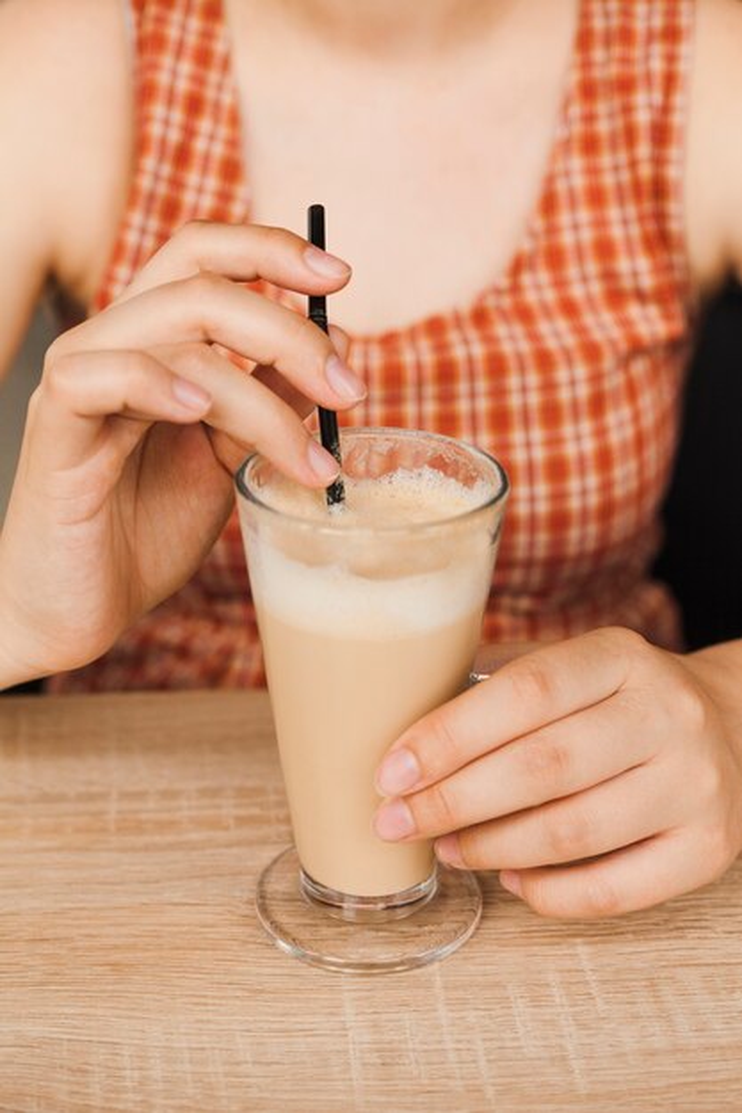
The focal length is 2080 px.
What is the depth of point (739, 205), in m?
0.909
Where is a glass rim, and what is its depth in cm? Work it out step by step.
Location: (385, 528)
Edge pixels: (242, 496), (506, 479)
Size in pixels = √((506 − 242)² + (496 − 479)²) = 265 px
Real size ≈ 7.6 cm
Depth = focal length × real size ÷ size in pixels = 2080 × 7.6 ÷ 265 = 59.7 cm
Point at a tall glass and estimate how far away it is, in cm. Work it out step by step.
Location: (365, 685)
Edge pixels: (349, 968), (381, 429)
Size in pixels = √((381 − 349)² + (968 − 429)²) = 540 px
Real size ≈ 16.3 cm
Depth = focal length × real size ÷ size in pixels = 2080 × 16.3 ÷ 540 = 62.8 cm
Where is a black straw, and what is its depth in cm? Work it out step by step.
Location: (321, 322)
Edge pixels: (314, 205), (335, 504)
Size in pixels = √((335 − 314)² + (504 − 205)²) = 300 px
Real size ≈ 9.2 cm
Depth = focal length × real size ÷ size in pixels = 2080 × 9.2 ÷ 300 = 63.8 cm
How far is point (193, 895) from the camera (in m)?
0.658
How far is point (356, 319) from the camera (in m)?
0.884
